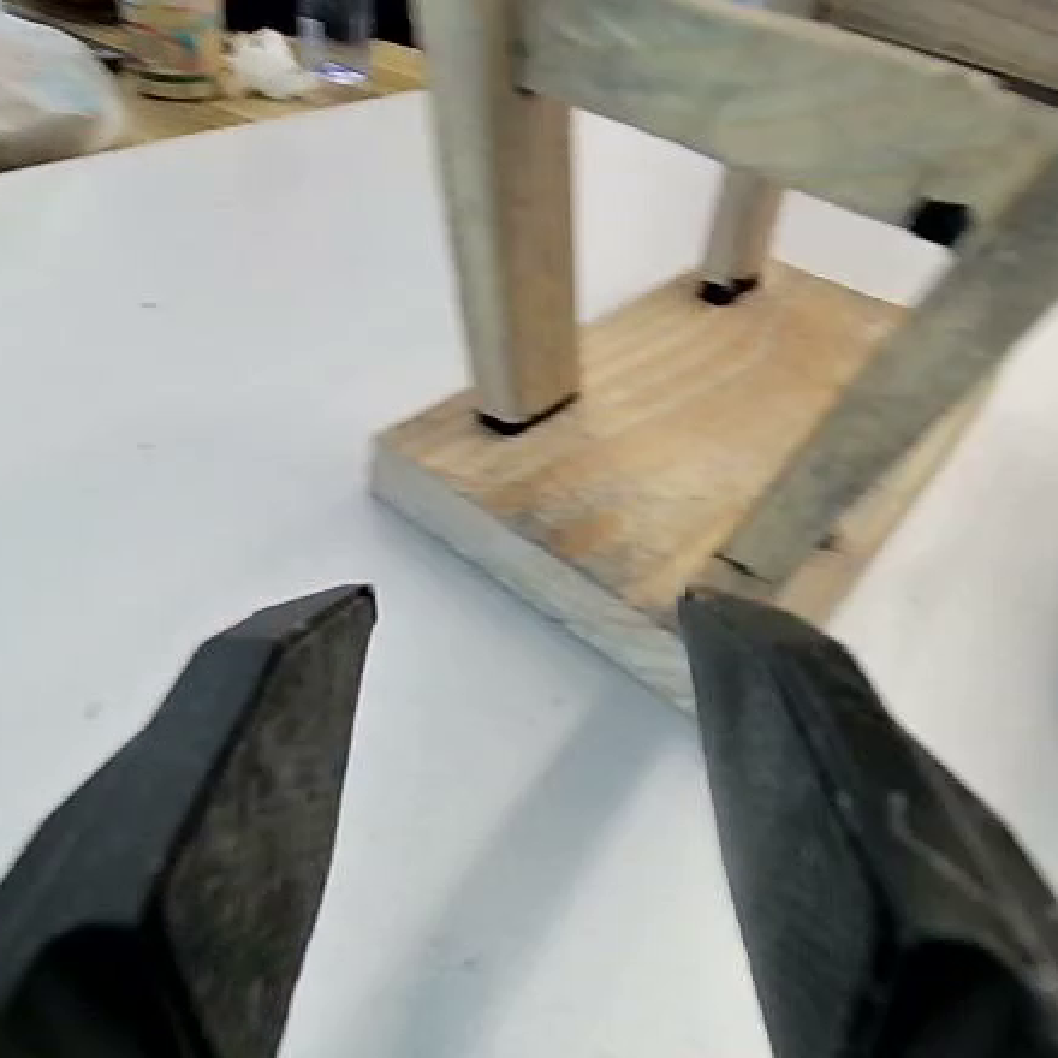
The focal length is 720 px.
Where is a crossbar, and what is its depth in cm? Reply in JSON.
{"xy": [775, 97], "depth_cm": 12.0}
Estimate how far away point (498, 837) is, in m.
0.151
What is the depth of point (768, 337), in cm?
28.8
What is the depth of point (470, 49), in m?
0.144
